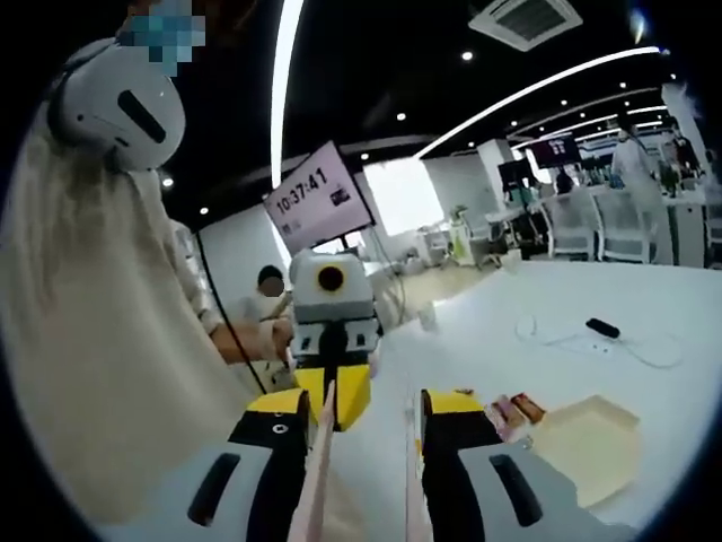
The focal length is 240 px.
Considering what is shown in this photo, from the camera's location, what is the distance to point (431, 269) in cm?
478.6

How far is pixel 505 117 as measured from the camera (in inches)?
146.32

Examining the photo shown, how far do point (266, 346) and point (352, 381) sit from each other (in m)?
0.22

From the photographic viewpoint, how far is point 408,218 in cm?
520.2

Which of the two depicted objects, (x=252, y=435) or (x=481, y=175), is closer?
(x=252, y=435)

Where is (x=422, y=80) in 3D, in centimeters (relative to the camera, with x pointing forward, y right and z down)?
(243.1, 81.1, -282.2)

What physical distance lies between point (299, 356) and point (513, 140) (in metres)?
7.00

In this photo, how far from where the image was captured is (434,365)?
606mm

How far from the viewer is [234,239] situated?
4.05 meters

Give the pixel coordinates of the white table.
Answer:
(632, 282)

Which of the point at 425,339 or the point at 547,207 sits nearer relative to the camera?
the point at 425,339

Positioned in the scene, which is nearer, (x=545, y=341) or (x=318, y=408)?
(x=318, y=408)

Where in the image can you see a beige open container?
(587,446)

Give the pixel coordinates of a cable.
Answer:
(601, 328)

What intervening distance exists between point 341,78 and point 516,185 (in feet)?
10.45

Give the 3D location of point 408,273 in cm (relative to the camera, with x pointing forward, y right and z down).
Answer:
(495.5, 91.7, -13.2)

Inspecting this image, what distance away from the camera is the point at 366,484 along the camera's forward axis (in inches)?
12.07

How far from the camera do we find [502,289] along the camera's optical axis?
88.2cm

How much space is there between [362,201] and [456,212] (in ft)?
11.70

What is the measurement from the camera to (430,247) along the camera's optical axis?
4822 mm
